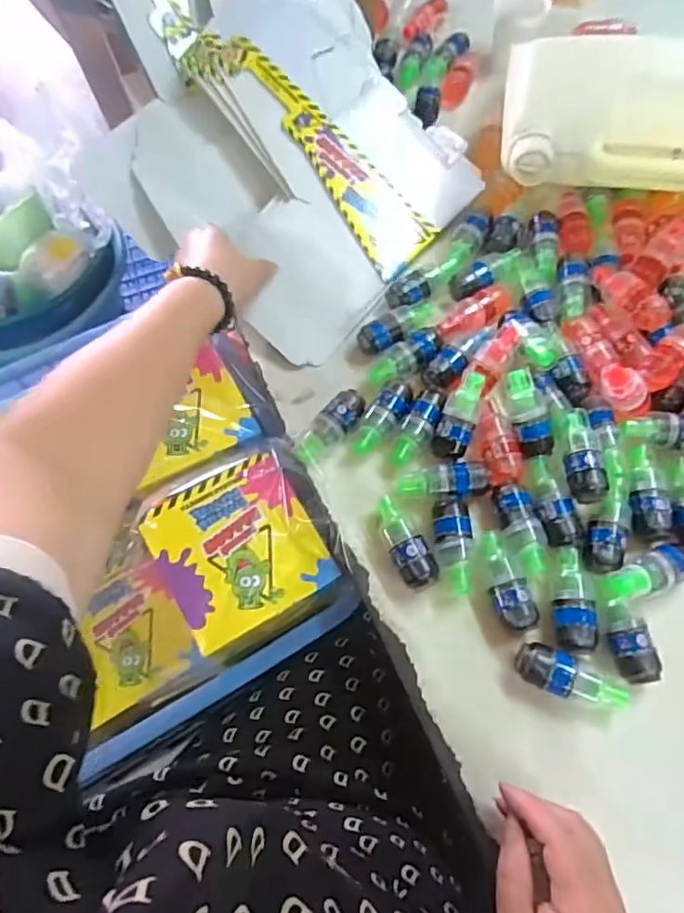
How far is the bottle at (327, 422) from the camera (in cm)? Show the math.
Edge pixels: (300, 458), (362, 395)
Real size ≈ 7.8 cm
Size in pixels = √((362 − 300)² + (458 − 395)²) = 88 px
Focal length ≈ 560 px
Depth = focal length × real size ÷ size in pixels = 560 × 7.8 ÷ 88 = 49.6 cm
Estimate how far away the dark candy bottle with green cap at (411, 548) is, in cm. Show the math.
Edge pixels: (382, 498), (429, 585)
Real size ≈ 8.0 cm
Size in pixels = √((429 − 382)² + (585 − 498)²) = 99 px
Depth = focal length × real size ÷ size in pixels = 560 × 8.0 ÷ 99 = 45.3 cm
